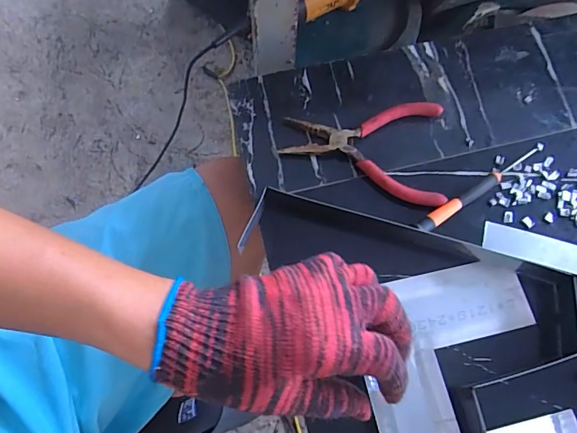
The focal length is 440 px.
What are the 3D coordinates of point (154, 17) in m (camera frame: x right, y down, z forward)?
(-0.356, -0.528, 1.173)

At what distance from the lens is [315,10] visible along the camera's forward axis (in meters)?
0.747

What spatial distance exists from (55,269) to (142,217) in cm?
17.9

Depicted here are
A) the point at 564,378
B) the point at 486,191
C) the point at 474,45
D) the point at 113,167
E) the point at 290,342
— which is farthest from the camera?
the point at 113,167

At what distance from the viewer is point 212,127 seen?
1.077 meters

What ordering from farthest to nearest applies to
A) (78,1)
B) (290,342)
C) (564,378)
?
(78,1)
(564,378)
(290,342)

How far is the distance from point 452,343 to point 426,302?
0.118 feet

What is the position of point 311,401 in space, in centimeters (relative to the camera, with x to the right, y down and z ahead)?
(1.4, 11.4, 27.3)

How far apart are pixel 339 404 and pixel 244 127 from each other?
0.249 meters

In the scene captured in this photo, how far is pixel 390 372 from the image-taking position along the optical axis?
25.7 centimetres

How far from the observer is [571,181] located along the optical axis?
0.395 m

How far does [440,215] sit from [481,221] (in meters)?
0.040

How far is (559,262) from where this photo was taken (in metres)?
0.369

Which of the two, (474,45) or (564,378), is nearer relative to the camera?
(564,378)

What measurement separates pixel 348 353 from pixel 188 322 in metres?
0.096

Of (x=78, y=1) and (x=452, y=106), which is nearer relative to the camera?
(x=452, y=106)

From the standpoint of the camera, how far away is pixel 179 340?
0.258 meters

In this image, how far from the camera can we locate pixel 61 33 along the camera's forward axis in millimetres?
1161

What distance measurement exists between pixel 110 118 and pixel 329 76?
80.9 centimetres

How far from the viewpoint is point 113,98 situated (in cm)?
108.9

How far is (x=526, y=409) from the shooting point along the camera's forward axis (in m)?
0.331

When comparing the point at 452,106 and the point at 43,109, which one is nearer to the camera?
the point at 452,106

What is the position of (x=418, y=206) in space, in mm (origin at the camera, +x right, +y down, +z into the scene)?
(112, -9, 381)
